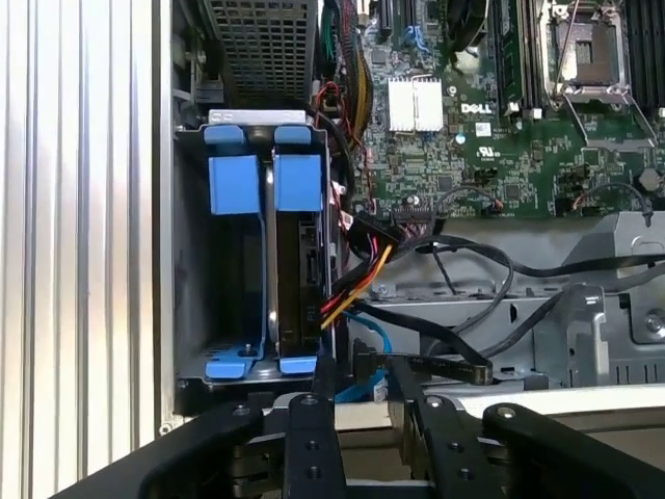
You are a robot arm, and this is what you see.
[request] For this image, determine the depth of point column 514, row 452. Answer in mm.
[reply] 96 mm
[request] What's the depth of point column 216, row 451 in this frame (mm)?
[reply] 91 mm
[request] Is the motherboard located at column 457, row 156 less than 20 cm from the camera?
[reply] no
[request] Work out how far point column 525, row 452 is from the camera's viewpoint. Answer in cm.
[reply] 9 cm
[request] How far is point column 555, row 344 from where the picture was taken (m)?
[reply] 0.23 m
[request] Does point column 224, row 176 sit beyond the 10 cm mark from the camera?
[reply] yes
